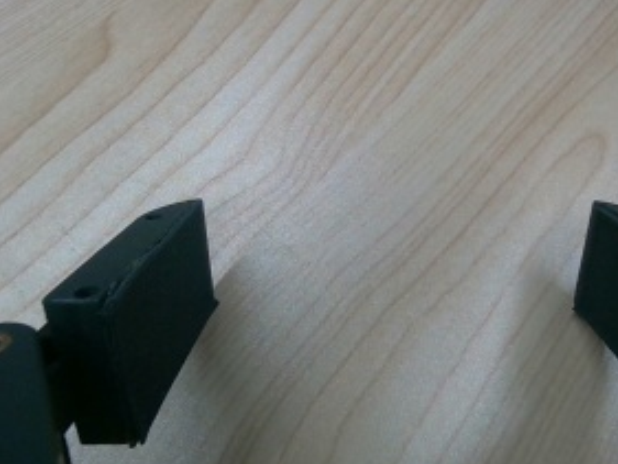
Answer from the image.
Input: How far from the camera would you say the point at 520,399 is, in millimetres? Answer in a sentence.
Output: The depth of the point at 520,399 is 89 mm.
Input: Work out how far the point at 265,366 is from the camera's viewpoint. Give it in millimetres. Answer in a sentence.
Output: From where the picture was taken, the point at 265,366 is about 97 mm away.
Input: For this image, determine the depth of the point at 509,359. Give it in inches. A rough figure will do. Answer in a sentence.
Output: The point at 509,359 appears at a camera distance of 4 in.
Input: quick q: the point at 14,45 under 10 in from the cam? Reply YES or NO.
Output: YES.
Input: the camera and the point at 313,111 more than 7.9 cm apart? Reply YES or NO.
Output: YES.
